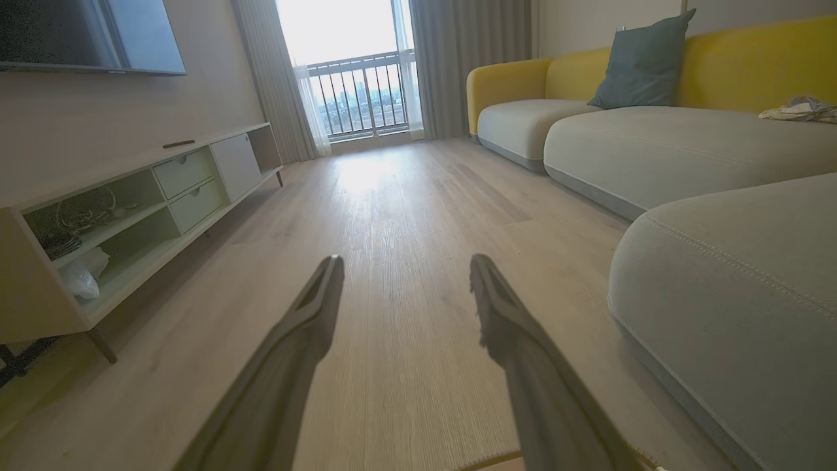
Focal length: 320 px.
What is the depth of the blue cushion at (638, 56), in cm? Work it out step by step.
True size ≈ 36.6 cm
Endpoints: (611, 50), (681, 66)
Size in pixels = √((681 − 611)² + (66 − 50)²) = 72 px
Depth = focal length × true size / size in pixels = 320 × 36.6 / 72 = 162.7 cm
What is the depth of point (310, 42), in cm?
327.4
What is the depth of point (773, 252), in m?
0.390
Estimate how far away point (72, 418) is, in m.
0.760
